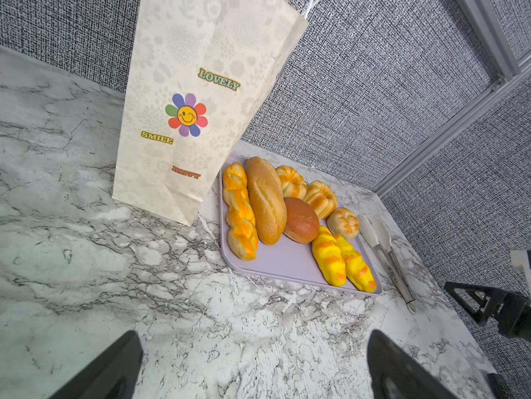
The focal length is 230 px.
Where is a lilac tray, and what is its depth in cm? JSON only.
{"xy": [284, 261], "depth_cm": 40.5}
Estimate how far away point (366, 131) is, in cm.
72.8
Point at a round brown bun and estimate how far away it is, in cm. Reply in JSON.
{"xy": [302, 226], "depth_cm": 43.6}
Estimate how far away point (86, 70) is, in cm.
44.8
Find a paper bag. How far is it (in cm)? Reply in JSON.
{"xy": [211, 52], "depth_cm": 19.9}
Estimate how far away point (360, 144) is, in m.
0.759
